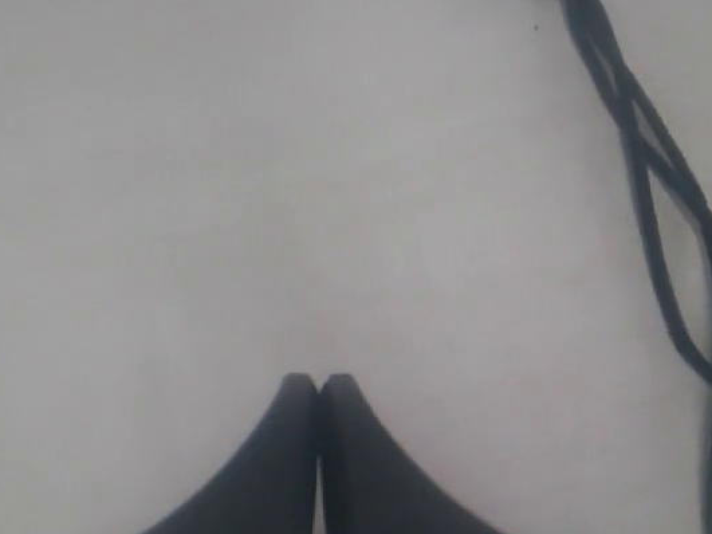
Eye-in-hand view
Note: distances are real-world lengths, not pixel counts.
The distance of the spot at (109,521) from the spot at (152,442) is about 3.8 cm.
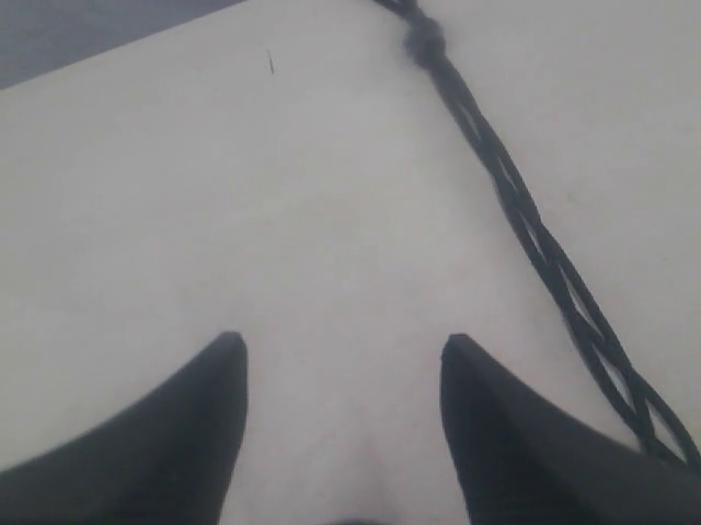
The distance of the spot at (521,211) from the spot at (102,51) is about 36.5 cm.
